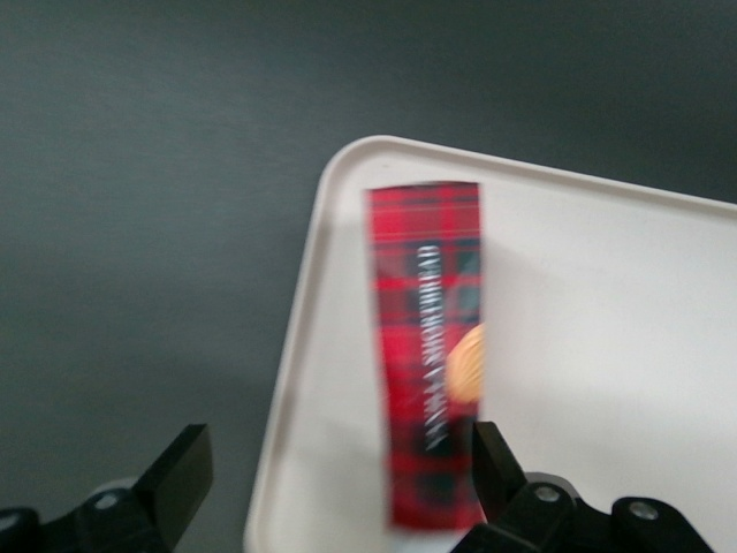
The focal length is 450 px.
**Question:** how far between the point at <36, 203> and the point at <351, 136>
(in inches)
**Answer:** 7.7 in

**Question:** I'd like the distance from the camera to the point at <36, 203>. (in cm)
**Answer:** 27.0 cm

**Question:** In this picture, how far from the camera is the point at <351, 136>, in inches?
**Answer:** 10.2 in

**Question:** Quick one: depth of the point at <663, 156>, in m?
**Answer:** 0.249 m

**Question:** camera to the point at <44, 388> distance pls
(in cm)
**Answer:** 26.8 cm

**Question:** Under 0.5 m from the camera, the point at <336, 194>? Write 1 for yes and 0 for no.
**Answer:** 1

